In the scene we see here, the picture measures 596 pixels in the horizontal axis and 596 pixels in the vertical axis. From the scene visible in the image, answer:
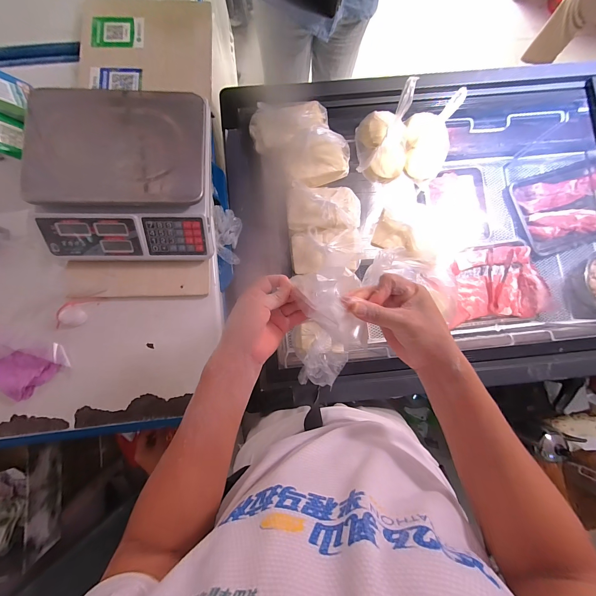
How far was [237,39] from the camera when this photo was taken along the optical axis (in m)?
1.815

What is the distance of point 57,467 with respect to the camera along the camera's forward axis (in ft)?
2.580

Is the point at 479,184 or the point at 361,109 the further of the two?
the point at 479,184

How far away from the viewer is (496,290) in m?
1.021

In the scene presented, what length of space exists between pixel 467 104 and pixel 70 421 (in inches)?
50.75

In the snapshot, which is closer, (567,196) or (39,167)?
(39,167)

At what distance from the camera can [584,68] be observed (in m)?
0.748

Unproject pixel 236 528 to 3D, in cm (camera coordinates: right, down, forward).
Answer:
(-5.7, 21.4, 26.0)

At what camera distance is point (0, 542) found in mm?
733

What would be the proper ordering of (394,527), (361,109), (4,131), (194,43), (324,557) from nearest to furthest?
(324,557), (394,527), (4,131), (194,43), (361,109)

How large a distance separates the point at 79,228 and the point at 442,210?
1.094m

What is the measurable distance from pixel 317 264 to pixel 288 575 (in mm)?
505

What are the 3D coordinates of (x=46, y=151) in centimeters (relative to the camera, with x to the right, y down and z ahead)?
(-45.6, -26.7, 50.8)

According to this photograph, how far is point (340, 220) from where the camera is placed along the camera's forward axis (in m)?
0.668

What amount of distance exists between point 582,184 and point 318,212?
1078 mm

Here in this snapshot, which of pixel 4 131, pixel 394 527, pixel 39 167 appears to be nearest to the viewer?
pixel 394 527

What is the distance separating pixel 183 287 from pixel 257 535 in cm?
48.6

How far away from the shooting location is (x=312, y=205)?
0.635m

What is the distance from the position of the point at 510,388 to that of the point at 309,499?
929 mm

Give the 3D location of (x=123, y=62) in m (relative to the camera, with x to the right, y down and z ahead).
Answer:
(-0.420, -0.567, 0.673)

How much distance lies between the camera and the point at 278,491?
28.6 centimetres

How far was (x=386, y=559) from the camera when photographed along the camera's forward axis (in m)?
0.204

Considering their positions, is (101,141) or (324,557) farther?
(101,141)
